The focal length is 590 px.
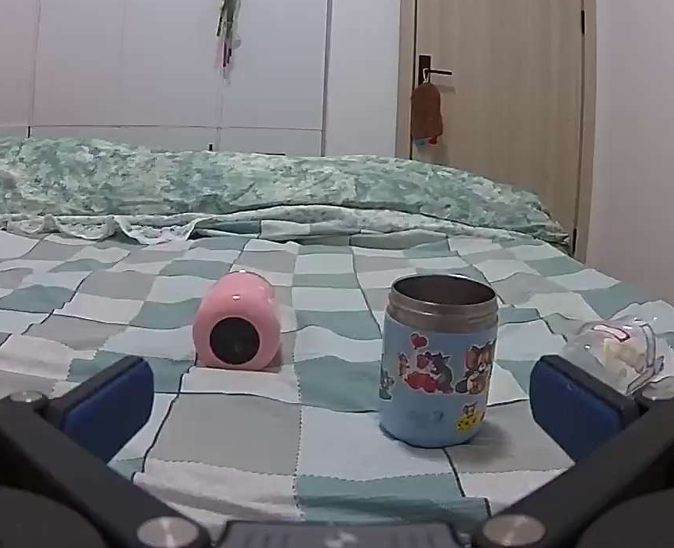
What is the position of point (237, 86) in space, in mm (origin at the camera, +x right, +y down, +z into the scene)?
(-410, -758, 2307)

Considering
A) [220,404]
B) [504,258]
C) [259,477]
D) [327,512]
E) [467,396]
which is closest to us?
[327,512]

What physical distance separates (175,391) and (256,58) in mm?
2077

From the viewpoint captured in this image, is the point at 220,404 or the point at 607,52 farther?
the point at 607,52

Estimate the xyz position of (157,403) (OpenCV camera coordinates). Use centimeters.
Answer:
(-14.0, 10.3, 44.1)

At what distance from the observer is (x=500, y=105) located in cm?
241.2

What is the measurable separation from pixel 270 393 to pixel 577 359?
0.25 metres

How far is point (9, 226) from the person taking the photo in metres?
1.06

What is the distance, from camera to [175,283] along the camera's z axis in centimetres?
81.8

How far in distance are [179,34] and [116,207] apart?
1326 millimetres

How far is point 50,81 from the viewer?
223.2cm

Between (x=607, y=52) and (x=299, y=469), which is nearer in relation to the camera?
(x=299, y=469)

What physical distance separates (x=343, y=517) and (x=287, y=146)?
2.17 meters

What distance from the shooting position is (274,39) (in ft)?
7.47

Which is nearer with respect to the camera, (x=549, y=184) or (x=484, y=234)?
(x=484, y=234)

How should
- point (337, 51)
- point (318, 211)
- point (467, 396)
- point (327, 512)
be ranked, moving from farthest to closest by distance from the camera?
point (337, 51) > point (318, 211) > point (467, 396) > point (327, 512)

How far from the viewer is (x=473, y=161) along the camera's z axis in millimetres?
2453

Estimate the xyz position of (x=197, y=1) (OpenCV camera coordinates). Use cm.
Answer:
(-58.4, -111.6, 221.4)

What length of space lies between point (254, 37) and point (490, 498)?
2.27 meters

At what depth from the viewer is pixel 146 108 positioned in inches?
90.31

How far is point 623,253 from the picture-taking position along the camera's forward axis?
2332 millimetres

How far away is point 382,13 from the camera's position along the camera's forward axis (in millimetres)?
2291

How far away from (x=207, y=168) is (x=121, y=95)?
1.24m
